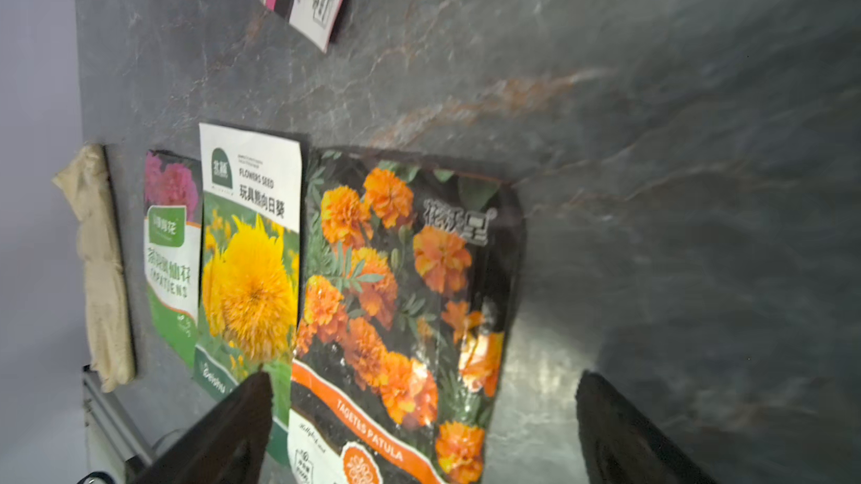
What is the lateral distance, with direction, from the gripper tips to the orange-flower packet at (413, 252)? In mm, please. left 3
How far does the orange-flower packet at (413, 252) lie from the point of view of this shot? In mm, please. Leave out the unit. 131
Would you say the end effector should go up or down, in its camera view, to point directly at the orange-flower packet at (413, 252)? up
